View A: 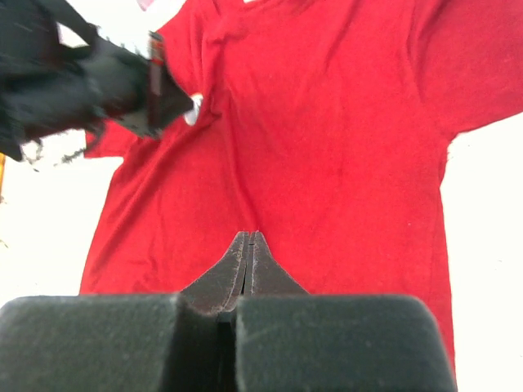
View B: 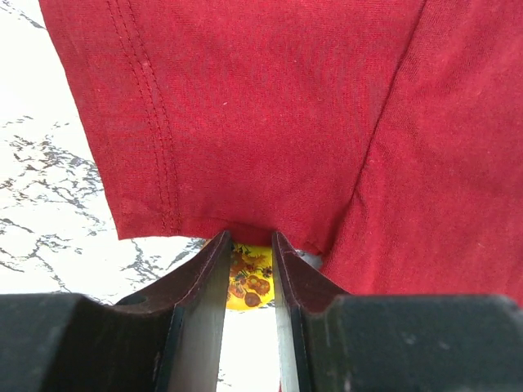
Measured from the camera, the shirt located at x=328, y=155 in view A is 37.6 cm away.
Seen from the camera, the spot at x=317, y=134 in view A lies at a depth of 38.4 cm.
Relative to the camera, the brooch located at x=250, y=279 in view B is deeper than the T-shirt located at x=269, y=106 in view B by 2.1 cm.
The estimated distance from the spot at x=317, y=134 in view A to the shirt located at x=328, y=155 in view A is 2.9 cm.
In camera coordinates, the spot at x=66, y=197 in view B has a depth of 14.6 cm.
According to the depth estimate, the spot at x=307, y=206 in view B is 14.9 cm from the camera.
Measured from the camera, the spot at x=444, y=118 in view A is 34.2 cm away.
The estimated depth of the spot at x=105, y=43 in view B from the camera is 12.4 cm.
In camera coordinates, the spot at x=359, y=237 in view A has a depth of 35.0 cm.
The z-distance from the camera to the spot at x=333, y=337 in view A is 3.1 cm.
